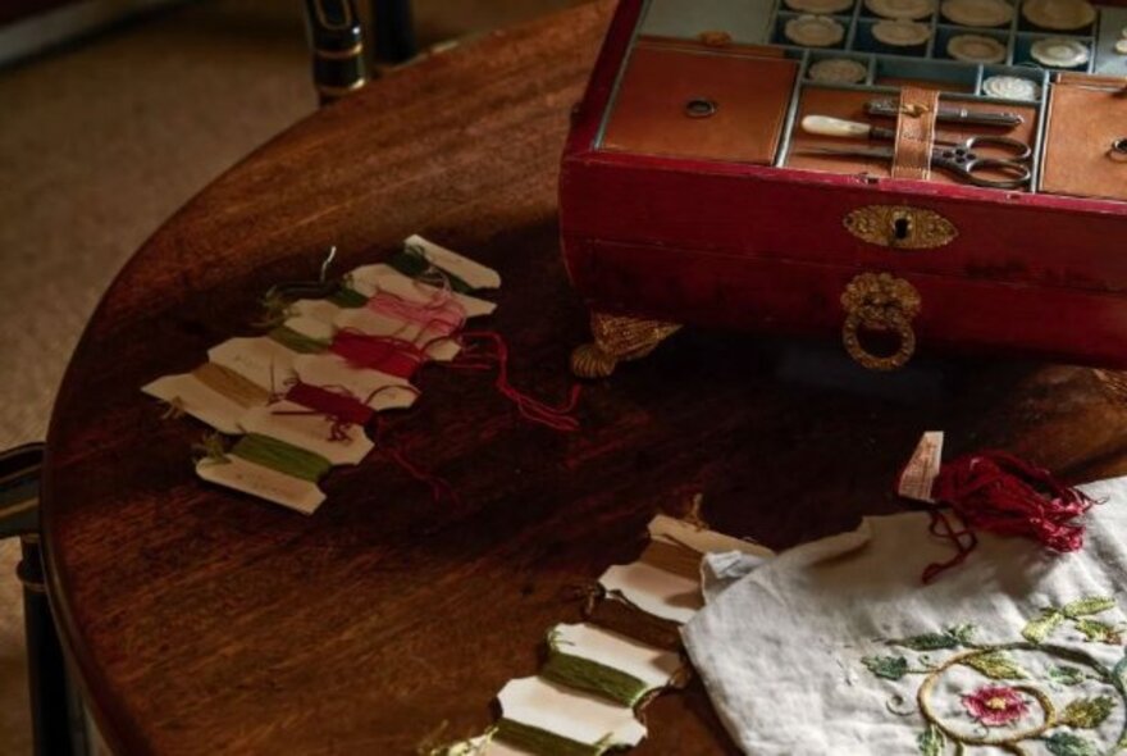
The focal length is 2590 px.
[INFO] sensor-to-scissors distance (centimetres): 105.9
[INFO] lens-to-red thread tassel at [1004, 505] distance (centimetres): 101.5
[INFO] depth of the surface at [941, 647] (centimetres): 97.5
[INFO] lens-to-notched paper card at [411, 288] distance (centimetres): 113.9
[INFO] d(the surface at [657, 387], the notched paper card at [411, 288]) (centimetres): 12.4
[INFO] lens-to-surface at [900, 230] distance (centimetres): 103.9
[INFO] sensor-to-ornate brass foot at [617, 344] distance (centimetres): 109.5
